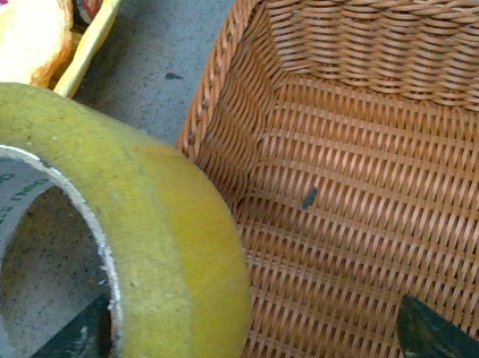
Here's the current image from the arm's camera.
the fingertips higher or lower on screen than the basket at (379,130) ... lower
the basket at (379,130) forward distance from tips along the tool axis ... 20.3 centimeters
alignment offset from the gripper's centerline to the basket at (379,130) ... right 10.2 centimeters and down 3.5 centimeters
